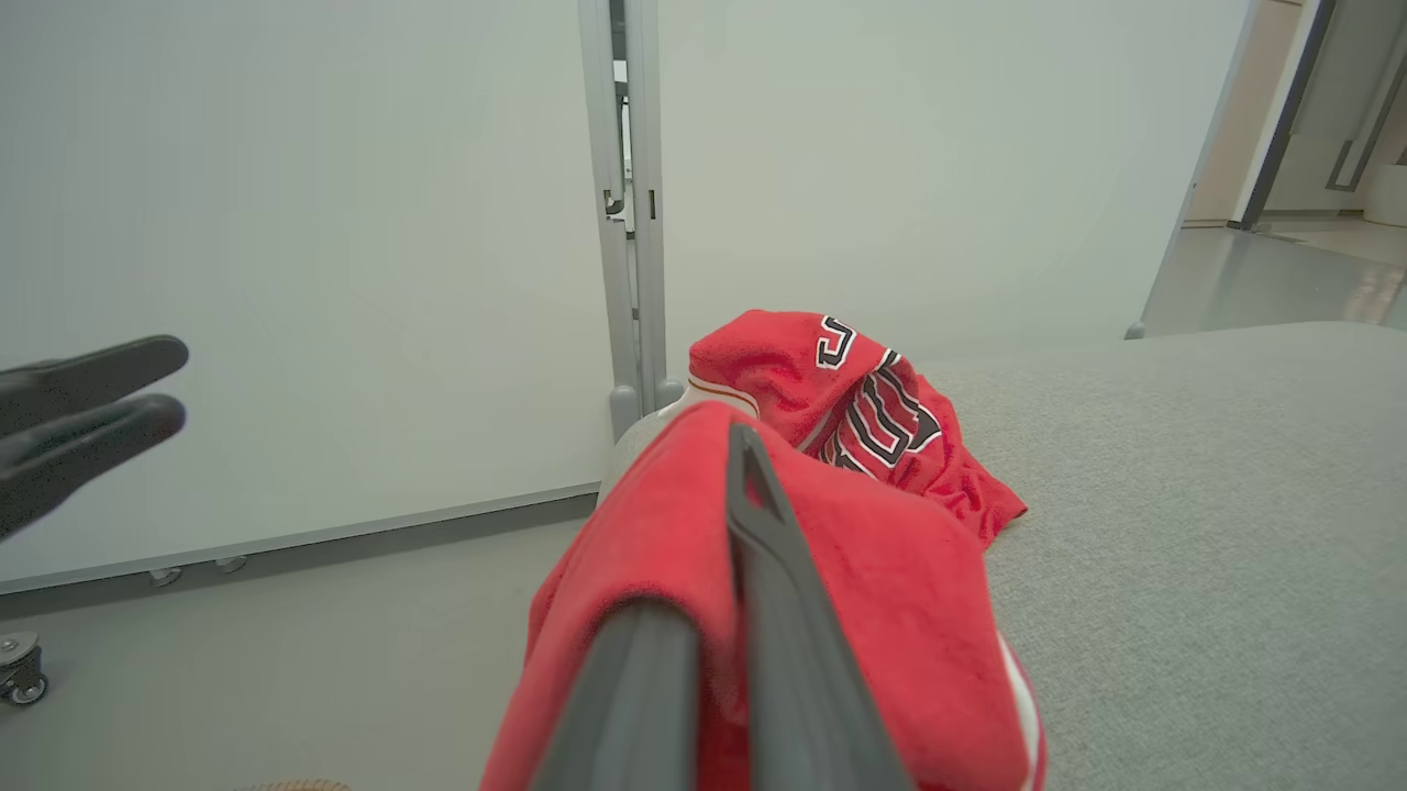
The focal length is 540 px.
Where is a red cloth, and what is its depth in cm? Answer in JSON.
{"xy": [828, 386], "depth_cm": 29.0}
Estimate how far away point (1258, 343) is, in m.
0.568
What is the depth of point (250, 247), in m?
0.566
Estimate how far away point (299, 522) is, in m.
0.716
